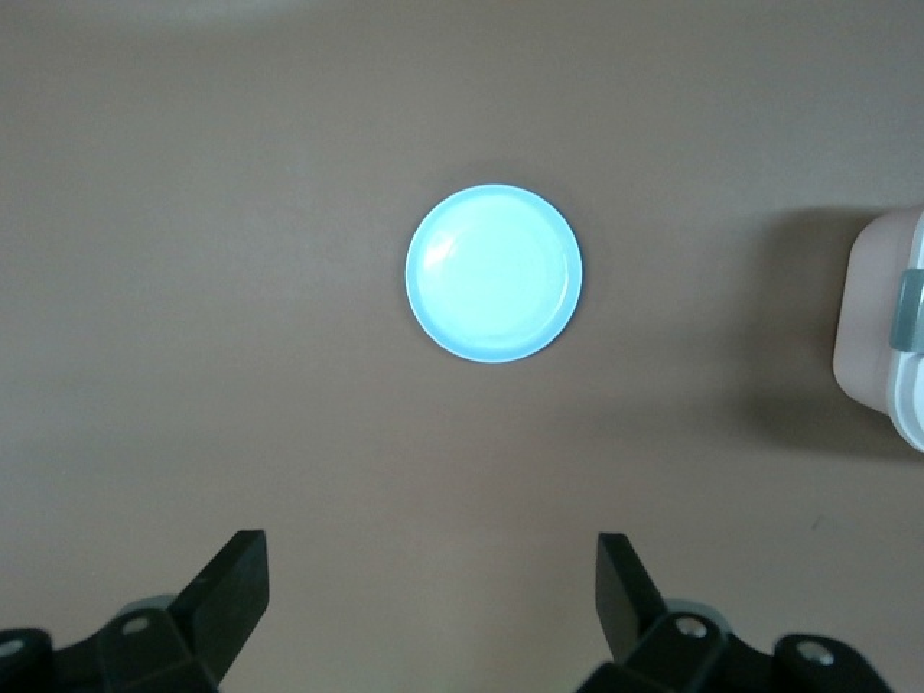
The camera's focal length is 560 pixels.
Input: Please check if the light blue plate @ 493,273's width goes beyond 12 cm. Yes or no?
Output: yes
